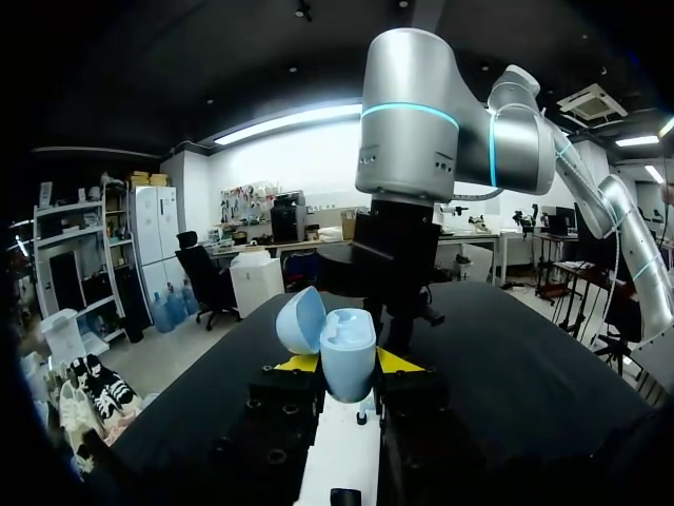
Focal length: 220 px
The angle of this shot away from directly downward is 81°.
